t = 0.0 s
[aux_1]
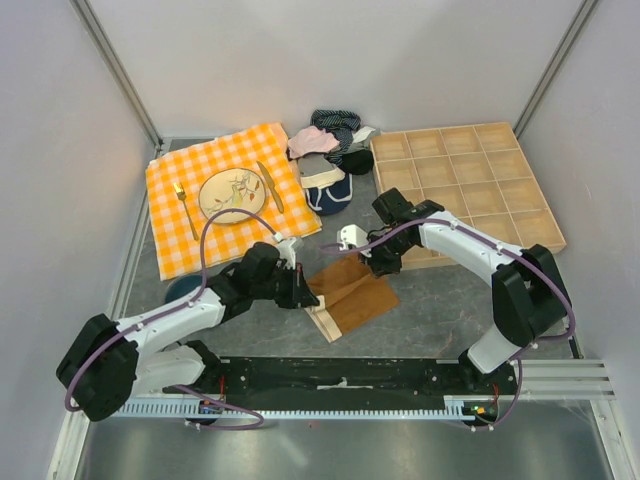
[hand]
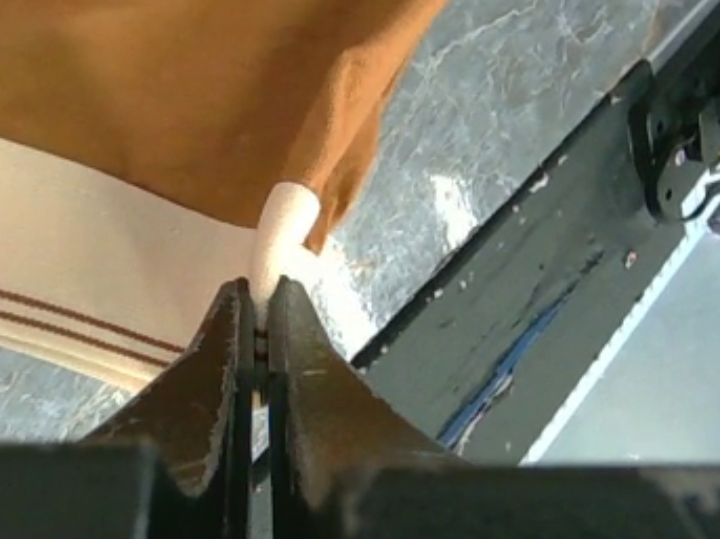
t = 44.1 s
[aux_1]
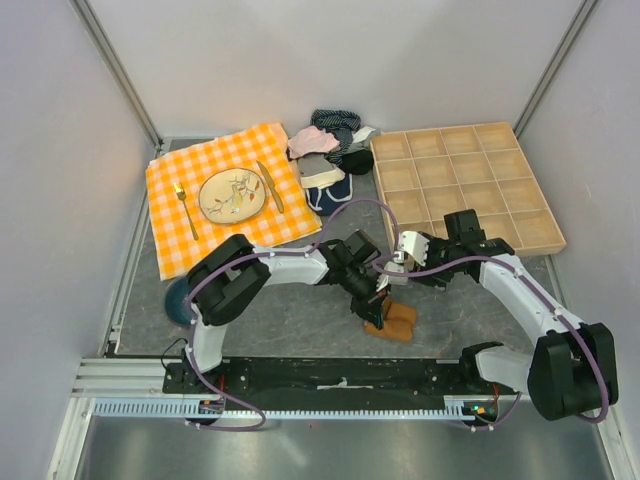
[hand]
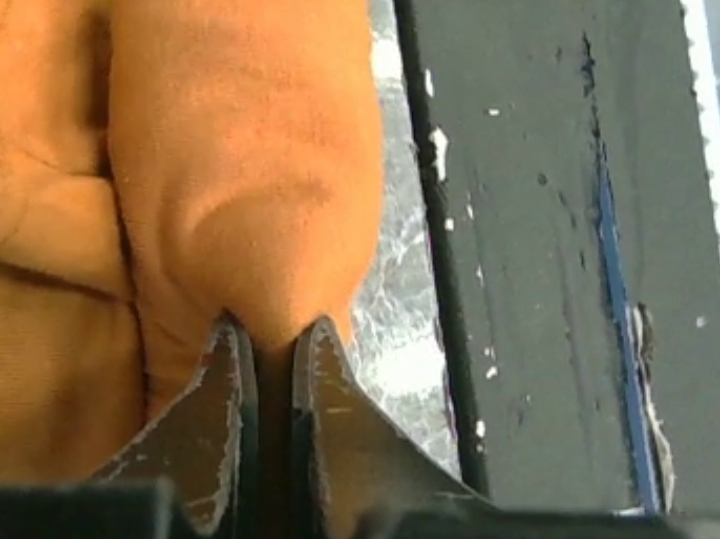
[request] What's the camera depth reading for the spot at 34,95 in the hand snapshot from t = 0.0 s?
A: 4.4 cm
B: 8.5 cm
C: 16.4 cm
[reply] C
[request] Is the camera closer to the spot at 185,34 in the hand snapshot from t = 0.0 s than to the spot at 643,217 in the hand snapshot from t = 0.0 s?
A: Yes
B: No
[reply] A
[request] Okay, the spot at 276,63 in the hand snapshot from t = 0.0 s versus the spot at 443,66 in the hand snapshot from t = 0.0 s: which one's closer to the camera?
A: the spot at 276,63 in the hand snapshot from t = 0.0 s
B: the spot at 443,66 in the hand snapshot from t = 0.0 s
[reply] A
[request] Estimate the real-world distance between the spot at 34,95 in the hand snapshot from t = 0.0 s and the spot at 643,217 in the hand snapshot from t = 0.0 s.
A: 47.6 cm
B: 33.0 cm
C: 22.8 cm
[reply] B
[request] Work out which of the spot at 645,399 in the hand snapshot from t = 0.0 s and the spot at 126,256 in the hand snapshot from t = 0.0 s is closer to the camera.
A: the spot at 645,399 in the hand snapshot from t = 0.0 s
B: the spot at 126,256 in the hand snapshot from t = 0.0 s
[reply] B
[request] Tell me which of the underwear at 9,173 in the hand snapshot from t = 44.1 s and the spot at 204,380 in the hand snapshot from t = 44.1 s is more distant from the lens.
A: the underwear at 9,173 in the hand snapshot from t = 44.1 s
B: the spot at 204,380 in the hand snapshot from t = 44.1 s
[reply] A
